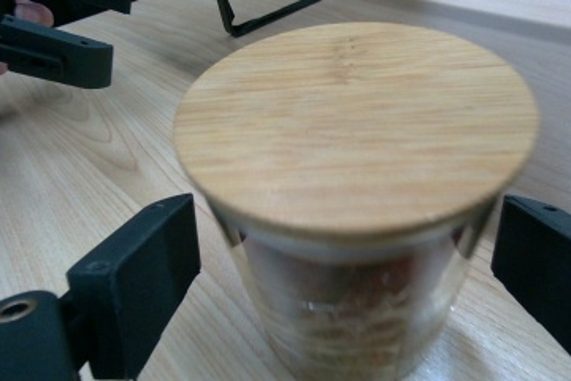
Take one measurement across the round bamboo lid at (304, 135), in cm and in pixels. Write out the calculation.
Physical size ≈ 6.2 cm
Edges: (175, 140), (536, 127)
Apparent size = sqrt((536 - 175)^2 + (140 - 127)^2) = 361 px
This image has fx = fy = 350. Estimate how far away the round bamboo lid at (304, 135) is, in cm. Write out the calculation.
Depth = focal length * physical size / apparent size = 350 * 6.2 / 361 = 6.0 cm
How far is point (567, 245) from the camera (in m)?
0.07
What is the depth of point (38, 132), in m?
0.23
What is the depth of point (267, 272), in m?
0.07
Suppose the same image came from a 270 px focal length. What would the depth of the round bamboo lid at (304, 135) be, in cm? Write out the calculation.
Depth = focal length * physical size / apparent size = 270 * 6.2 / 361 = 4.6 cm
